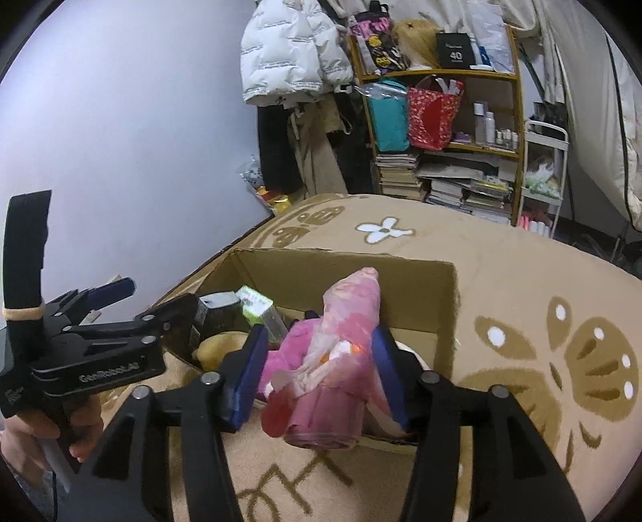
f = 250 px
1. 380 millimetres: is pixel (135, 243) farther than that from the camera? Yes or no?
yes
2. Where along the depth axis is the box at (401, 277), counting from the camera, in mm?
Seen from the camera, the box at (401, 277) lies at a depth of 215 millimetres.
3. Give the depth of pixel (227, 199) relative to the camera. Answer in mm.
The range from the camera to pixel (227, 199) is 1216 millimetres.
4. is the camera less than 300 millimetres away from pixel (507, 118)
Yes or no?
no
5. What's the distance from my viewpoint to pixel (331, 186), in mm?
From the viewpoint of this photo, pixel (331, 186) is 1191 millimetres away.
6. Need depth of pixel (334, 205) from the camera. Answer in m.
In camera coordinates, pixel (334, 205) has a depth of 0.59 metres.
